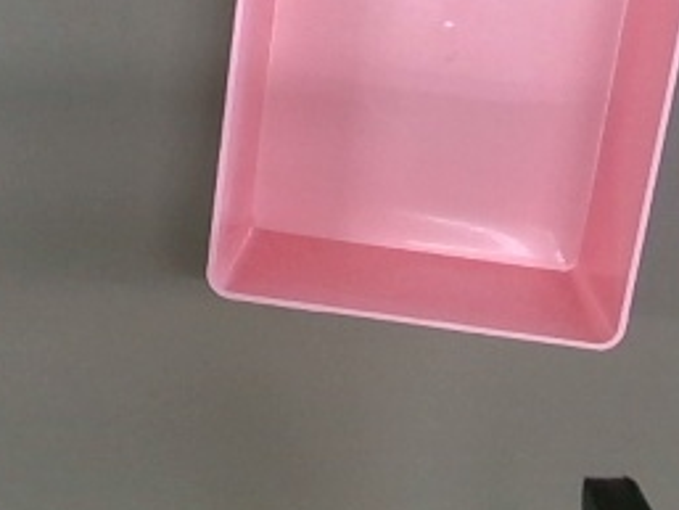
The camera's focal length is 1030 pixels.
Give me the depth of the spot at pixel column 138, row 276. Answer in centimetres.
Roughly 70.7 cm from the viewpoint.
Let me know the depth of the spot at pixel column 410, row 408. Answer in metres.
It's roughly 0.727 m from the lens.
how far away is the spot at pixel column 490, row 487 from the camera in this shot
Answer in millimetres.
I'd say 744 mm.
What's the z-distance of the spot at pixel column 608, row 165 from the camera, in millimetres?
Approximately 649 mm.
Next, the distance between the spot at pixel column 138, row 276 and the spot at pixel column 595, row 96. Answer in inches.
About 12.9 in, straight-line.
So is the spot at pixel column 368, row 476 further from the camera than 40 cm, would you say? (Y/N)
Y.
